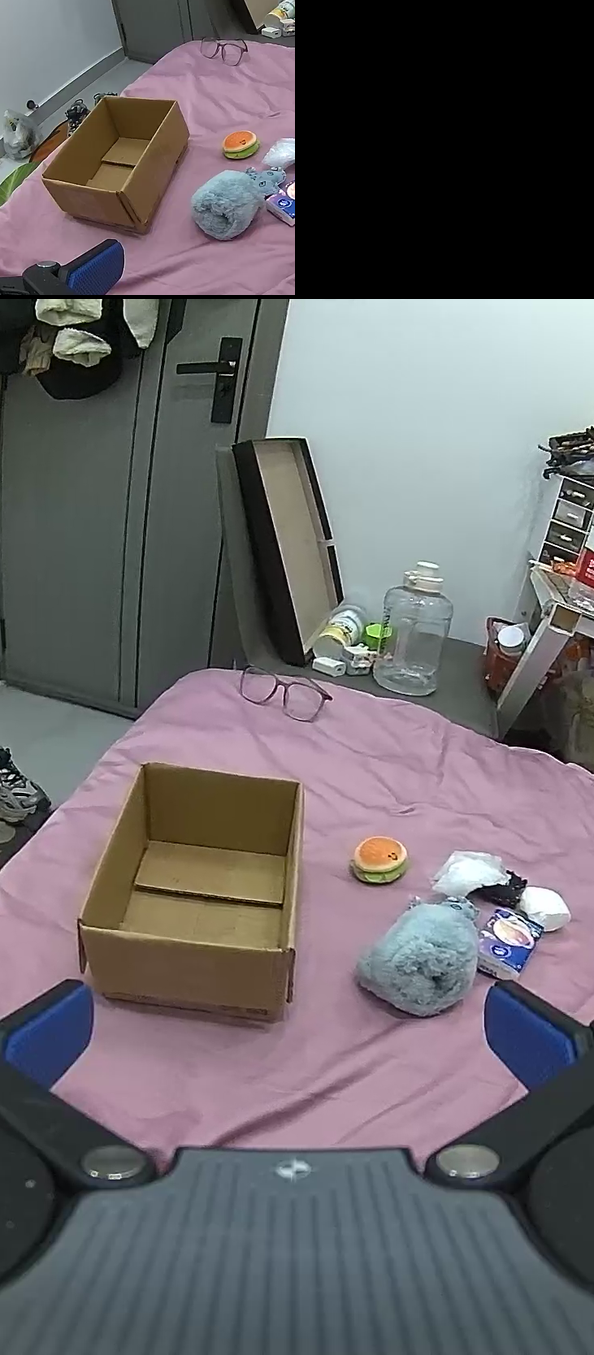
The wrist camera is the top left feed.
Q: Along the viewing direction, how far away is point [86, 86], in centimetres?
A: 187.6 centimetres
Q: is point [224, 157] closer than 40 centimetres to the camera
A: nope
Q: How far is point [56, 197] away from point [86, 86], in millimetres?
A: 1409 millimetres
